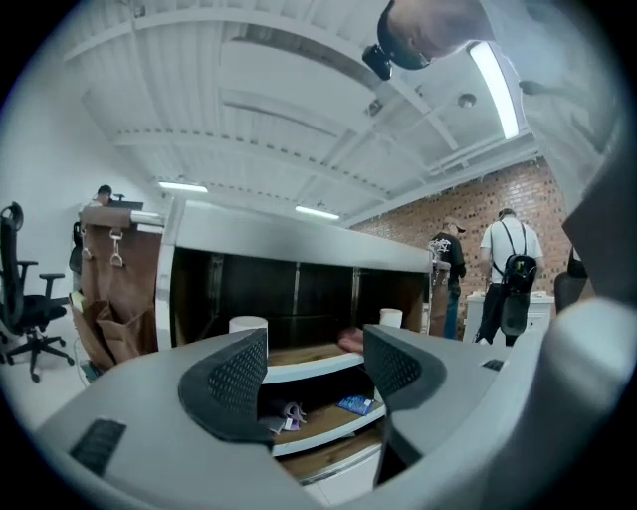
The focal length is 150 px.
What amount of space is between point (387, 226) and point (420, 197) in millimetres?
968

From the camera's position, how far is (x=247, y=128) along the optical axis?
1.778 meters

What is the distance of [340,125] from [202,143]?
7.956 feet

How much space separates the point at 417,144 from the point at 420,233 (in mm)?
1568

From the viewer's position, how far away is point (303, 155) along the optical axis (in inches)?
93.92

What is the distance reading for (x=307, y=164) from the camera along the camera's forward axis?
7.987 feet

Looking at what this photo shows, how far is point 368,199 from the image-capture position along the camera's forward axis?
3.424 m

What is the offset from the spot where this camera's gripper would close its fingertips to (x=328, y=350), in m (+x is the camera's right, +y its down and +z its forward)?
(0.027, 0.234, 0.290)

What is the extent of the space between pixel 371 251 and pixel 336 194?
11.286 ft

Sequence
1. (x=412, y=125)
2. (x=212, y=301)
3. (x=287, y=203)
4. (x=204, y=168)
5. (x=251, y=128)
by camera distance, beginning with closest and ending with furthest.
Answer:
(x=212, y=301) → (x=412, y=125) → (x=251, y=128) → (x=204, y=168) → (x=287, y=203)

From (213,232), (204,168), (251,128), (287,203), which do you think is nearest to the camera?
(213,232)

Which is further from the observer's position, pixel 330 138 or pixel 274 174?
pixel 274 174

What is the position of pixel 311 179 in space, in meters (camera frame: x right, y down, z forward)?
(-0.132, -1.552, 2.987)

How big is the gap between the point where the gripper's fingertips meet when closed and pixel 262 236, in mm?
195

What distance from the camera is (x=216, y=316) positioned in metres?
0.545

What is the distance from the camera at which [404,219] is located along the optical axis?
9.549 ft

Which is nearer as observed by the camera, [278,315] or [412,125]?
[278,315]

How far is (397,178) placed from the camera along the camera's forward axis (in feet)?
8.505

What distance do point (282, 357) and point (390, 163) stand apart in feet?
9.685

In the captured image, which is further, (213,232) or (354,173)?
(354,173)

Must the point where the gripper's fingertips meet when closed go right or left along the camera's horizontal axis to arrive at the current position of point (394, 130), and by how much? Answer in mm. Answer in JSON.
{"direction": "right", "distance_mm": 1036}

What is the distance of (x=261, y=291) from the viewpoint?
659 mm

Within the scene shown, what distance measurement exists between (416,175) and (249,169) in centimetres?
326.5

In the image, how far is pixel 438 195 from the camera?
7.469 feet

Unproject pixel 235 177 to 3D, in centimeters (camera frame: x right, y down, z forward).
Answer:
(-195.9, -180.7, 312.2)

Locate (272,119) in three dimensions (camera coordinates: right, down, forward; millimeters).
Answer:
(-620, -1851, 1617)

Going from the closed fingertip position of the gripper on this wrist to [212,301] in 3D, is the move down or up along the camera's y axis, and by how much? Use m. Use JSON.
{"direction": "down", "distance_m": 0.154}
